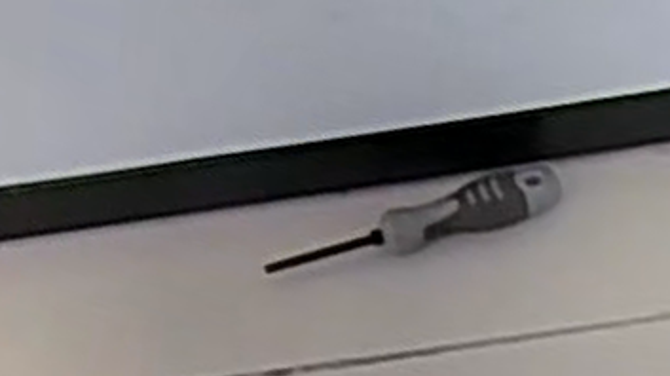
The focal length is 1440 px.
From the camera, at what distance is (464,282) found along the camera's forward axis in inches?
35.41

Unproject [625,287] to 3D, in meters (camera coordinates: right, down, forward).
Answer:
(0.178, 0.061, 0.890)

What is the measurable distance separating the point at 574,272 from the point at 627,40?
0.479 ft

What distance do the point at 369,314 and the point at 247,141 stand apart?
141mm

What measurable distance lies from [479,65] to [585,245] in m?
0.13

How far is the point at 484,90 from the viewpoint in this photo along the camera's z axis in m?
0.92

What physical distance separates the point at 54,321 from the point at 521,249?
0.32m

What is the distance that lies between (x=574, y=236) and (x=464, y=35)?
5.64 inches

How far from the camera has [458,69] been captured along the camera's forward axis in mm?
918

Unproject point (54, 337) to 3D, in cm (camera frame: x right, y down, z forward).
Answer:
(-19.0, 10.1, 98.0)

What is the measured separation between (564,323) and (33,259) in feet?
1.16

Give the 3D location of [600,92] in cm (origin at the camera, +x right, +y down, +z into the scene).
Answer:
(16.7, -6.0, 90.9)

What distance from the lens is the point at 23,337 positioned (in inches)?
38.96

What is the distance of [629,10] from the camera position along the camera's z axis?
2.880 feet

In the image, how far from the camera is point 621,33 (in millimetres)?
886

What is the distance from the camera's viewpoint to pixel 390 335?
35.34 inches

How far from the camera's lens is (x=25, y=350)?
3.259ft

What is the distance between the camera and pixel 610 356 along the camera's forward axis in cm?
86.7
